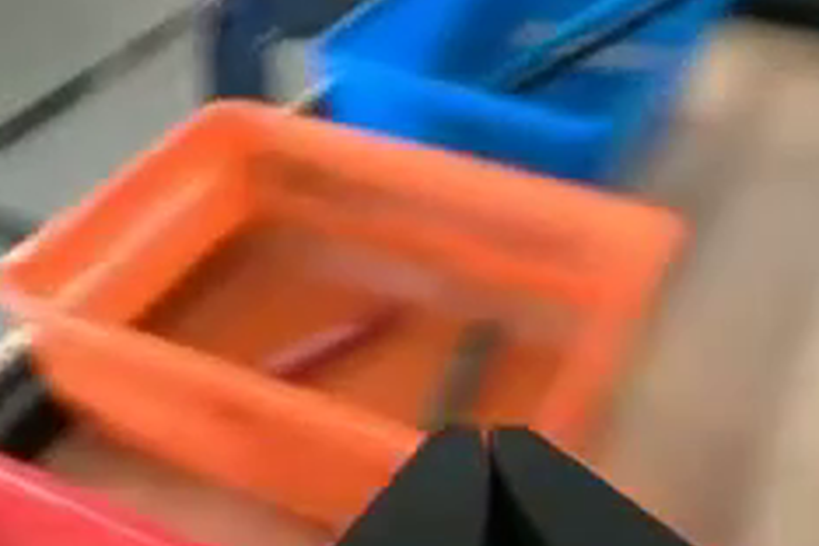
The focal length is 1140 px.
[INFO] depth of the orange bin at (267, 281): 37.2cm
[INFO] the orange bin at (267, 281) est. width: 15.4cm
